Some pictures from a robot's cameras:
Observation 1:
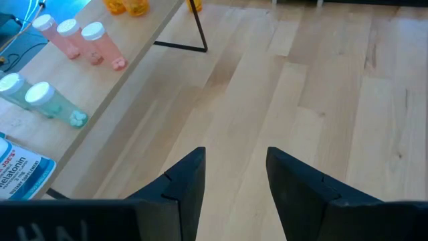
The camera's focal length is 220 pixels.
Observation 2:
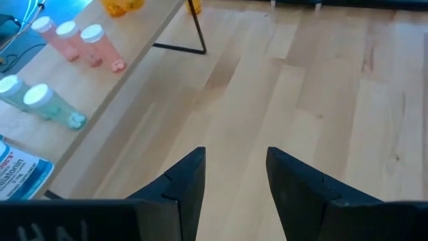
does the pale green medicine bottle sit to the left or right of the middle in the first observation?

left

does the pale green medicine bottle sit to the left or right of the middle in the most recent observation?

left

